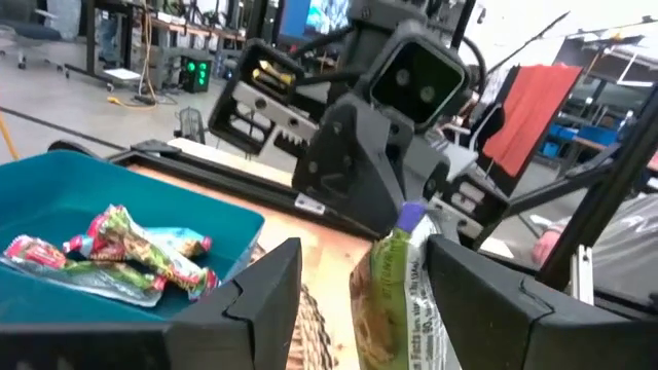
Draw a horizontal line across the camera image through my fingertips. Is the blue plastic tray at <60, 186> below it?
no

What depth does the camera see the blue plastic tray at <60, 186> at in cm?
38

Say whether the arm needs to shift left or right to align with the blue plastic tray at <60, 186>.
left

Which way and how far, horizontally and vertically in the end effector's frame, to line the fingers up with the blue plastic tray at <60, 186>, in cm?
left: 33; down: 7

